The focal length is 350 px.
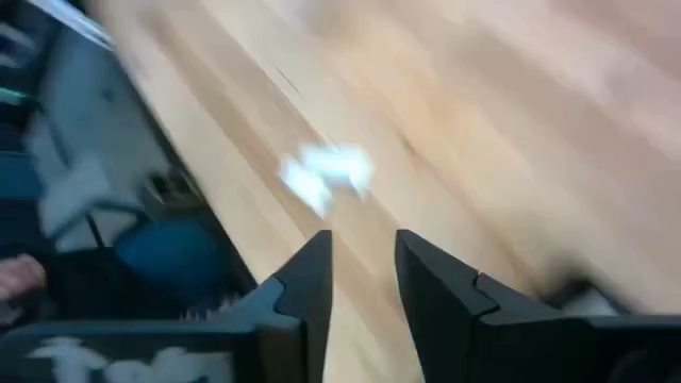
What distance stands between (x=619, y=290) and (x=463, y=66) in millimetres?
155

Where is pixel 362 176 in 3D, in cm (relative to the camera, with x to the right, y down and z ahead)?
(1.7, -1.1, 26.2)

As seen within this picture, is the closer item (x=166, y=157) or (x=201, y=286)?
(x=166, y=157)

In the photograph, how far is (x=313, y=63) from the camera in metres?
0.29

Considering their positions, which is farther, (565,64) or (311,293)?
(565,64)

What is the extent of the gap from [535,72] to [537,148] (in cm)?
4.5

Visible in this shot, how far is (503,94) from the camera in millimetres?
213

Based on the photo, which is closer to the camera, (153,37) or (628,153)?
(628,153)

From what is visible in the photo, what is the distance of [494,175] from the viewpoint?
0.702 ft

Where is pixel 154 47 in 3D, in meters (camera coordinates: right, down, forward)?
(-0.223, -0.173, 0.418)

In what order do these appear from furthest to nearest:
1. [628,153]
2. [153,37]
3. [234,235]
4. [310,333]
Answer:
[153,37] → [234,235] → [628,153] → [310,333]

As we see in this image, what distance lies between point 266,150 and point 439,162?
6.21 inches

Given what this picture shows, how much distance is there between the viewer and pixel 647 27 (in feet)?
0.58

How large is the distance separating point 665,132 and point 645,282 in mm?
76

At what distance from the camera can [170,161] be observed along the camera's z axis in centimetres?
39.1

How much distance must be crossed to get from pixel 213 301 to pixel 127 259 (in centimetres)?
19.4

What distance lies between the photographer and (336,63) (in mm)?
278

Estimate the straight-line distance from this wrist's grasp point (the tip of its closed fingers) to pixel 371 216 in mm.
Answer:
149

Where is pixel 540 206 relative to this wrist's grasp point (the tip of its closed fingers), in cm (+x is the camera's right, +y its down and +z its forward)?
(10.5, -0.9, 9.1)

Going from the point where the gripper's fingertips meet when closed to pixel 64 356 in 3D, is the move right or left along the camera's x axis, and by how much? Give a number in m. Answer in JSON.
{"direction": "left", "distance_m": 0.037}

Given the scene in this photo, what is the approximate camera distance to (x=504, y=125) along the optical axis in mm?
212

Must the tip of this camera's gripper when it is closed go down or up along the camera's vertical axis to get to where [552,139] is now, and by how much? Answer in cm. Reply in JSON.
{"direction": "up", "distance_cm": 4.7}

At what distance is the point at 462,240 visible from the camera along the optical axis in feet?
0.73

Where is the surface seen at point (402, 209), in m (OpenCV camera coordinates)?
(0.045, 0.013, 0.245)

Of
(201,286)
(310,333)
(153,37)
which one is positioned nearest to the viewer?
(310,333)

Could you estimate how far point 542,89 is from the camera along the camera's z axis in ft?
0.66

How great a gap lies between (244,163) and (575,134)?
0.26m
